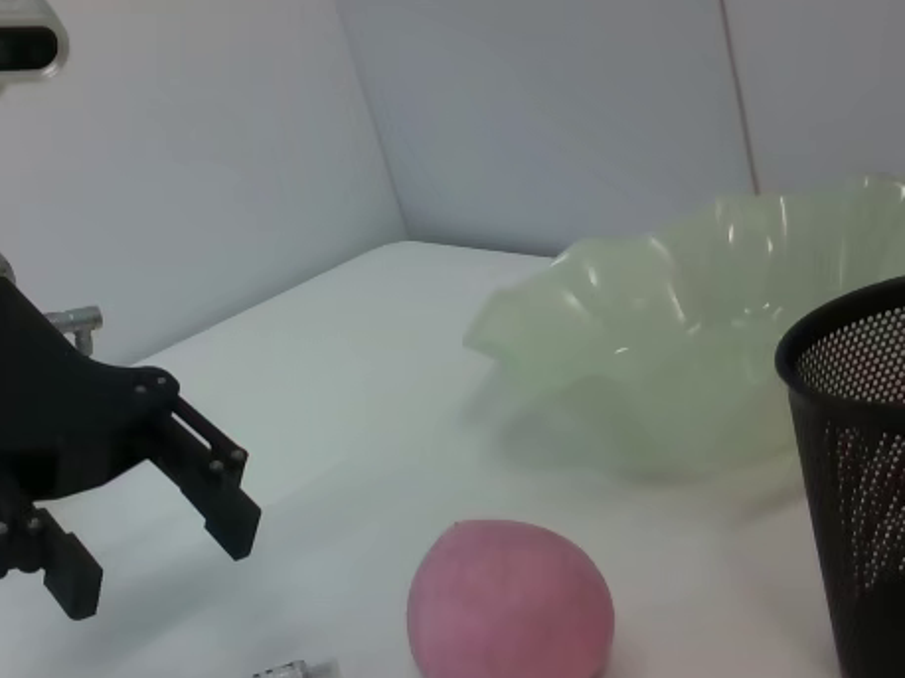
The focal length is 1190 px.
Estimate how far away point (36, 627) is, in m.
0.56
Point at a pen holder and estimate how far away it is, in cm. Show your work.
Pixel: (840, 356)
Opposite edges: (840, 297), (840, 667)
Size in pixels = 667 - 297 = 370 px
Actual size ≈ 10.6 cm
Distance from the camera = focal length * actual size / size in pixels = 1190 * 10.6 / 370 = 34.1 cm
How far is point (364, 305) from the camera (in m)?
0.85
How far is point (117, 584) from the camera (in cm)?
57.4
